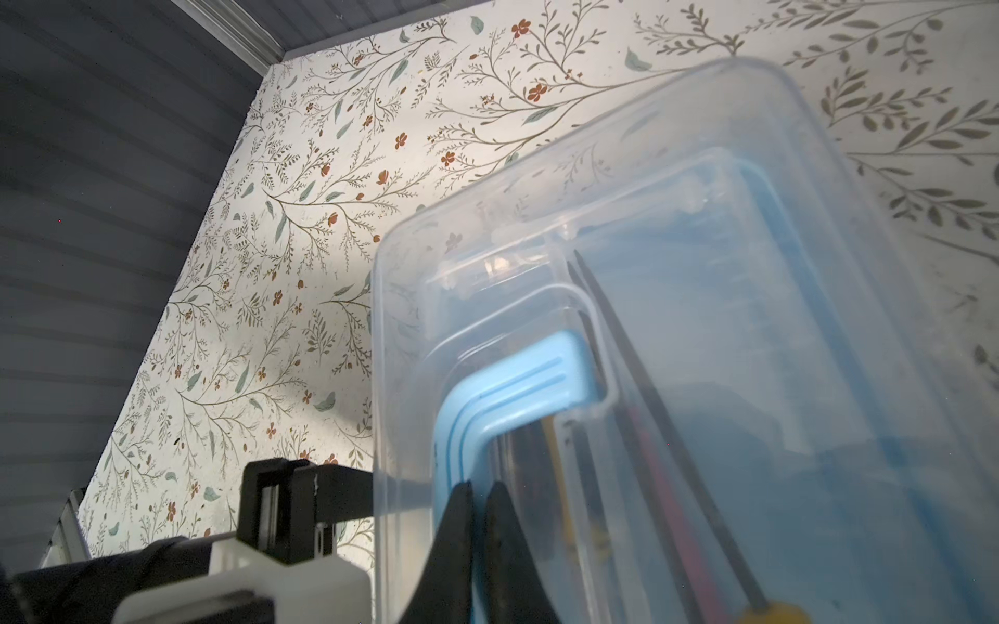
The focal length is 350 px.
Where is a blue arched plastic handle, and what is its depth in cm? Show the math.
Pixel: (519, 378)
Edges: (434, 463), (586, 347)
Apparent size = sqrt((586 - 434)^2 + (463 - 347)^2) = 191 px
Physical size: about 5.3 cm
Distance from the camera = focal length * physical size / apparent size = 350 * 5.3 / 191 = 9.7 cm
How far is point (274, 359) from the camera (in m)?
0.366
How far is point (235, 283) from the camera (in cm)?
44.9
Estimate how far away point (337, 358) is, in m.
0.320
